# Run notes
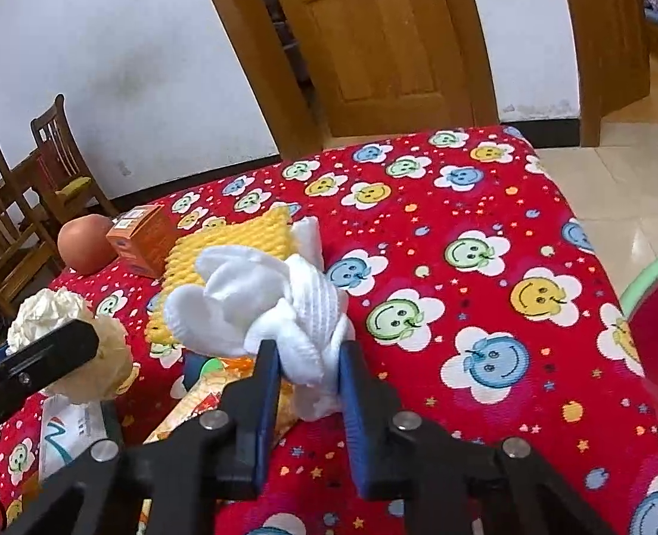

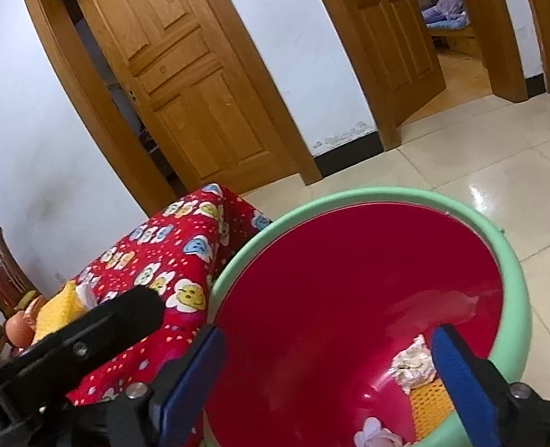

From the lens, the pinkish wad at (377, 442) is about 25.8 cm away.
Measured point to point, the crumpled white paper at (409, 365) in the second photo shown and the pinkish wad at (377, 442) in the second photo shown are 10.4 cm apart.
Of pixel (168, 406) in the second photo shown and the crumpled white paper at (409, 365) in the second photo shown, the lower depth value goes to pixel (168, 406) in the second photo shown.
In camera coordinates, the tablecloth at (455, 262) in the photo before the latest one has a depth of 19.8 cm.
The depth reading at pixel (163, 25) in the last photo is 140.8 cm.
